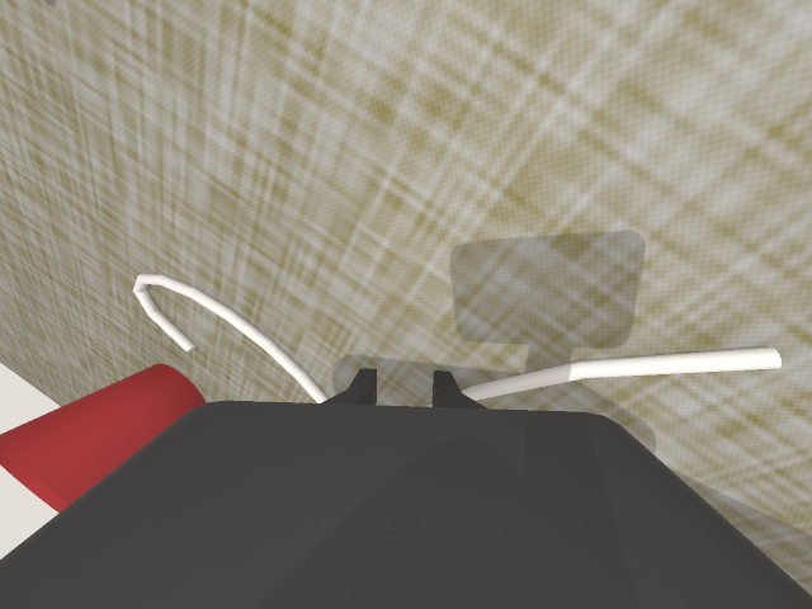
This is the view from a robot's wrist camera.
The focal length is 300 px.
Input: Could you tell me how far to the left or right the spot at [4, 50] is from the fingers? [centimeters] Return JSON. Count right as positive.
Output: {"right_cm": -19.3}
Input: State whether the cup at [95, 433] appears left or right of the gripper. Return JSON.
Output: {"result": "left"}
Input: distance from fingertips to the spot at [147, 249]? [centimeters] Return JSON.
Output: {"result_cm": 17.3}
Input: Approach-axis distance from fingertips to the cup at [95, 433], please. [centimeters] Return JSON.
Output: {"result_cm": 3.2}
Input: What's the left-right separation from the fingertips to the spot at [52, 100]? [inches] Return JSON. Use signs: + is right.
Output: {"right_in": -6.9}
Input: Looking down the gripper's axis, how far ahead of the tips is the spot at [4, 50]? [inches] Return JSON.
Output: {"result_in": 1.5}
